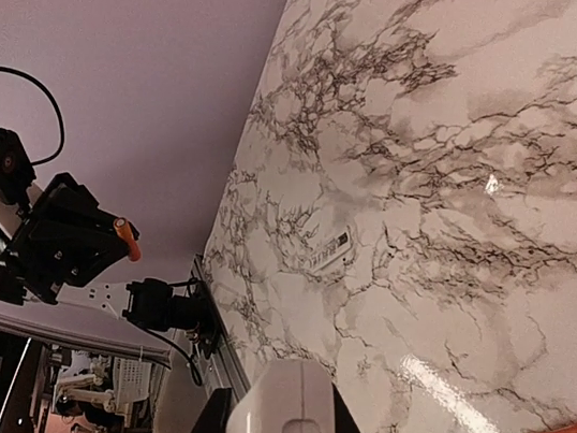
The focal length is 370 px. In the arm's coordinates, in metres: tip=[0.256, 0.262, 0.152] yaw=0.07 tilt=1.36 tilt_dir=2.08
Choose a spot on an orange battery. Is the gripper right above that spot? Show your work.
Orange battery: pixel (122, 228)
Where the gripper would land: (519, 384)
Error right in the picture ≈ -0.134 m
Error up in the picture ≈ 0.124 m
Picture right, in the arm's axes = (cos(yaw), sin(yaw)) = (cos(0.07), sin(0.07)) = (0.998, 0.070)
Picture up, in the arm's axes = (-sin(yaw), cos(yaw)) = (-0.070, 0.998)
Move = error right × picture right + error up × picture up = -0.134 × (0.998, 0.070) + 0.124 × (-0.070, 0.998) = (-0.142, 0.114) m
Goal = tip + move = (0.256, 0.262) + (-0.142, 0.114) = (0.114, 0.376) m
Distance to move = √((-0.142)² + 0.114²) = 0.182 m
Lined up (within 0.02 m)? 0.182 ≥ 0.02, so no
